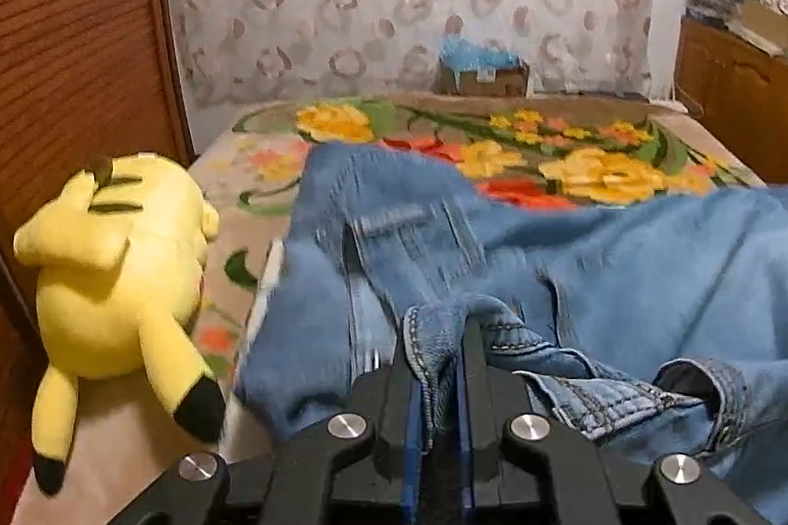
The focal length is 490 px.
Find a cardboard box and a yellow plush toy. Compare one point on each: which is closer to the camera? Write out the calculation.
Cardboard box: pixel (506, 82), depth: about 187.5 cm
Yellow plush toy: pixel (118, 249), depth: about 44.0 cm
Comparison: 44.0 < 187.5
Closer to the camera: yellow plush toy
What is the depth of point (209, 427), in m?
0.39
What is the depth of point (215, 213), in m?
0.75
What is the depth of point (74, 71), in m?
0.64
